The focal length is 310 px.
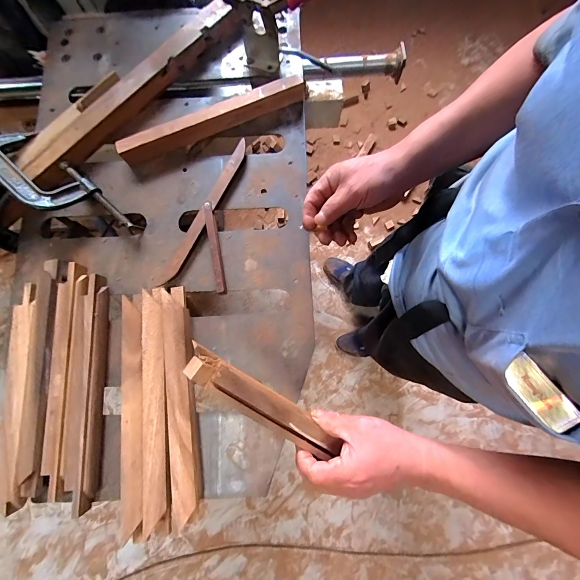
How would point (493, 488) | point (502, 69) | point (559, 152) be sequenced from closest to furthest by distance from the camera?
point (559, 152) < point (493, 488) < point (502, 69)

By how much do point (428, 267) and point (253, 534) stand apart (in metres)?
1.305

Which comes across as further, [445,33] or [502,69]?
[445,33]

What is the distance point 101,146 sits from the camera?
586mm

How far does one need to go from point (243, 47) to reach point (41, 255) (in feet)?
1.802

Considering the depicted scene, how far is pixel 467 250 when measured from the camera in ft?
0.918

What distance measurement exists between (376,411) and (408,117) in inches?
54.47

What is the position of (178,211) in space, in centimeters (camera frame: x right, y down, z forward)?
(-19.9, -13.9, 55.6)

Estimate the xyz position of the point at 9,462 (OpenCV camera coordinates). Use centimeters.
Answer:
(-40.3, 24.8, 44.8)

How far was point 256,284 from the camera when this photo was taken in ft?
1.709

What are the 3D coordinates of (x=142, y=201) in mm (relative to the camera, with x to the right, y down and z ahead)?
(-264, -158, 558)

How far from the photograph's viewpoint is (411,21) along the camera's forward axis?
1583mm

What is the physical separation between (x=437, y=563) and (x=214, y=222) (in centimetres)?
146.7

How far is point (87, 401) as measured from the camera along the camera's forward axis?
0.469 m

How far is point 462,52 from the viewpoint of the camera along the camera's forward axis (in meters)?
1.569

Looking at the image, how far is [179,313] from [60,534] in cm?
135.0

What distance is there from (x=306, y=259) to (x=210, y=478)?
1.213 ft

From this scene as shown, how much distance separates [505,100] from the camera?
33.2 centimetres

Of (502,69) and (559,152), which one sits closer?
(559,152)

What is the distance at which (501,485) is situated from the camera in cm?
29.8

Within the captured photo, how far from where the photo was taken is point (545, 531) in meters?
0.284

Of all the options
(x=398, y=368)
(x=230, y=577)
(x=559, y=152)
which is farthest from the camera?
(x=230, y=577)

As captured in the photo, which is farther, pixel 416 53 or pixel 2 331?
pixel 416 53
